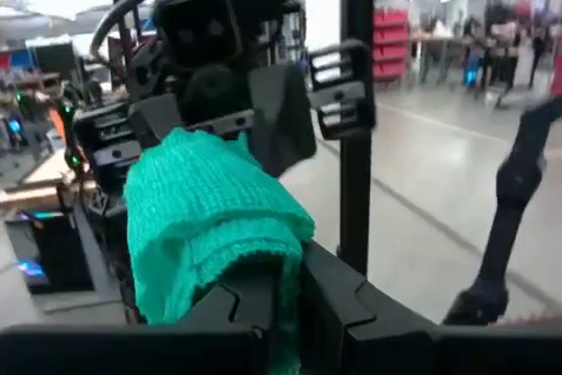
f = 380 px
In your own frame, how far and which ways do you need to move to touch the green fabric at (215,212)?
1.8 cm to the left, 1.7 cm up, 1.0 cm back
